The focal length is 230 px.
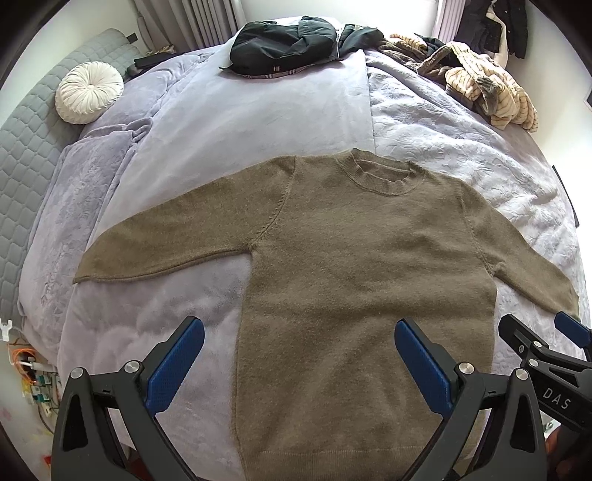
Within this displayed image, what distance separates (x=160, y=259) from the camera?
33.4 centimetres

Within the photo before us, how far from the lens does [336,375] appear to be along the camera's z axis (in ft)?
0.85

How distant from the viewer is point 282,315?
293 mm

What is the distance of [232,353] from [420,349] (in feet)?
0.86

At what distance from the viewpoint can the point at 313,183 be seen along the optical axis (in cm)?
37.2

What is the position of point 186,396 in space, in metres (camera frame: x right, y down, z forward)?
(-0.164, 0.214, 0.254)

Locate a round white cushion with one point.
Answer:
(89, 93)

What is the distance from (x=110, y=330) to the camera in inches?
11.48

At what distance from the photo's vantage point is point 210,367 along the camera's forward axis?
0.27 m

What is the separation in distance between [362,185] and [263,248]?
0.20 meters

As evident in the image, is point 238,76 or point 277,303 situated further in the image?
point 238,76

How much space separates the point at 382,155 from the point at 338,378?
39.1cm

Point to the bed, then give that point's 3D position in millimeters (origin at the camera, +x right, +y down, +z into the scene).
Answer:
(229, 111), at (-164, -334, 455)

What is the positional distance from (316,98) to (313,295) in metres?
0.45

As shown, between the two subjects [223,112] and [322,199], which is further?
[223,112]

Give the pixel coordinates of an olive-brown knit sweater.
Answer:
(355,259)

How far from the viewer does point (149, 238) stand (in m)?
0.34

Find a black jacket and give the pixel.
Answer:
[285, 41]

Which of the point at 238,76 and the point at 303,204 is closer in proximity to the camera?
the point at 303,204

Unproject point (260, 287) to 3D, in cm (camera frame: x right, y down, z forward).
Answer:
(-5.2, 5.1, 31.0)

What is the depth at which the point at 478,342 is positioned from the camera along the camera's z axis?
0.821ft
